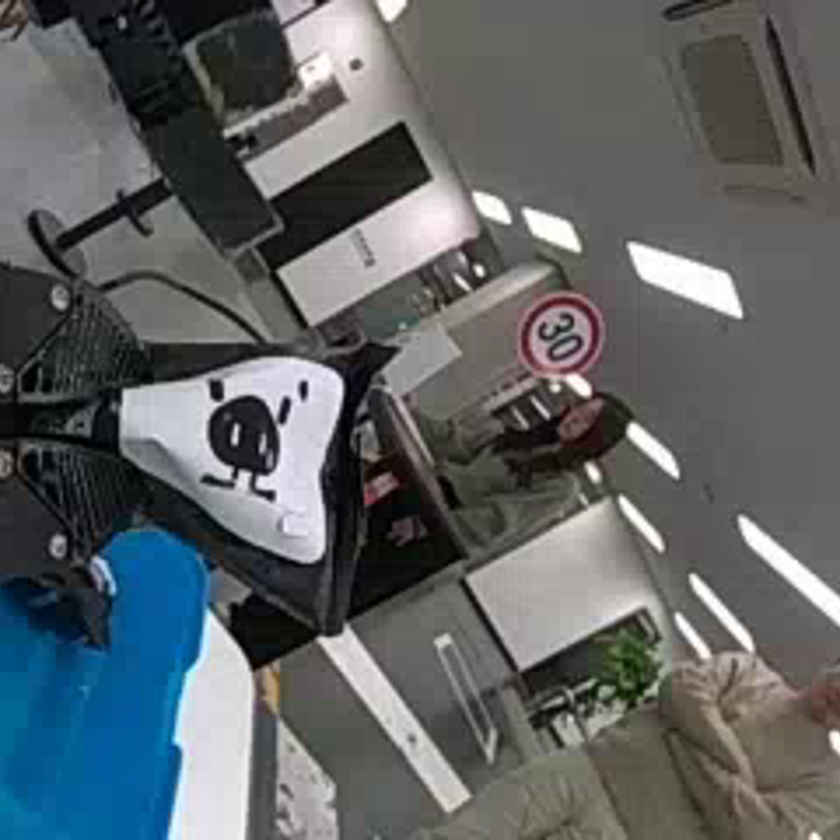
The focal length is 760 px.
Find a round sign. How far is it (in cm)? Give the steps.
Location: (561, 337)
Edges: (519, 334), (603, 334)
Size in the image = 603 − 519 = 84 px
Actual size ≈ 43.0 cm
Distance from the camera = focal length × actual size ÷ size in the image = 760 × 43.0 ÷ 84 = 389.0 cm
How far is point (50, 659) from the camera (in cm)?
51.6
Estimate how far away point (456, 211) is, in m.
6.69
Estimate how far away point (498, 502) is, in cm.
254.0
